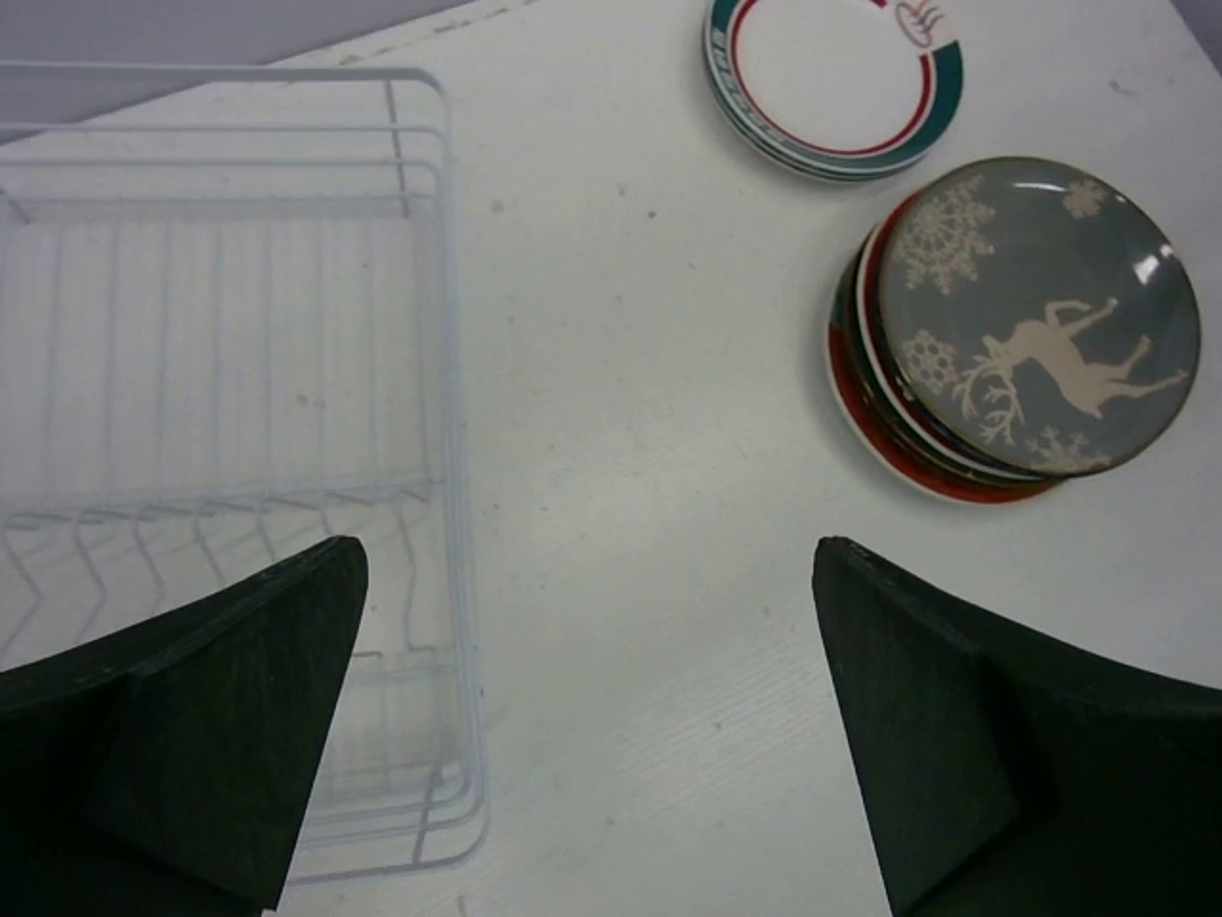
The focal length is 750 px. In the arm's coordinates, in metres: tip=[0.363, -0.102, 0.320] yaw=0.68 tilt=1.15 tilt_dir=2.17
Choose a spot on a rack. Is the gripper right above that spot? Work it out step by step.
Rack: at (231, 377)
Going straight down, the gripper lands at: (527, 626)
Gap right in the picture ≈ -0.187 m
Gap up in the picture ≈ 0.151 m
Picture right, in the arm's axes = (cos(yaw), sin(yaw)) = (cos(0.68), sin(0.68)) = (0.778, 0.629)
Picture up, in the arm's axes = (-sin(yaw), cos(yaw)) = (-0.629, 0.778)
Move = gap right * picture right + gap up * picture up = -0.187 * (0.778, 0.629) + 0.151 * (-0.629, 0.778) = (-0.240, 0.000) m
Target = tip + move = (0.363, -0.102) + (-0.240, 0.000) = (0.123, -0.102) m
Distance to move = sqrt((-0.240)^2 + 0.000^2) = 0.240 m
Lined up (within 0.02 m)? 0.240 >= 0.02, so no
